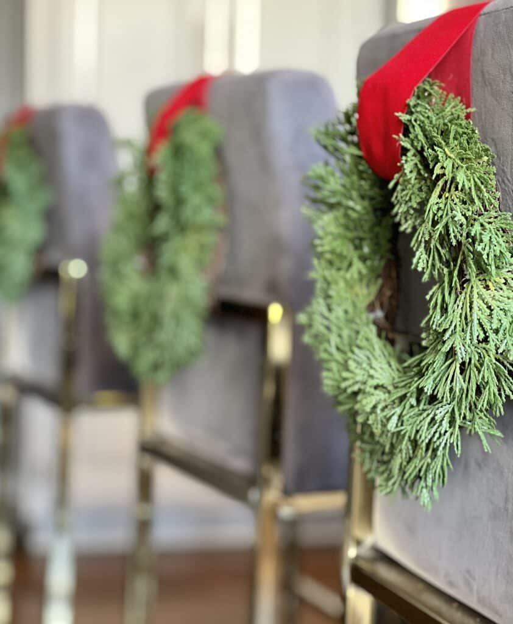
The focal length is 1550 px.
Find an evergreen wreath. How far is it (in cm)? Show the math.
Location: (164, 250)
Endpoints: (142, 379), (187, 109)
Size in the image = √((187 - 142)² + (379 - 109)²) = 274 px
Physical size ≈ 32.0 cm
Depth = focal length · physical size / size in the image = 1550 · 32.0 / 274 = 181.0 cm
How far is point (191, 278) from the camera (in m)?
1.785
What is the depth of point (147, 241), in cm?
190.1
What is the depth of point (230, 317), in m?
1.788
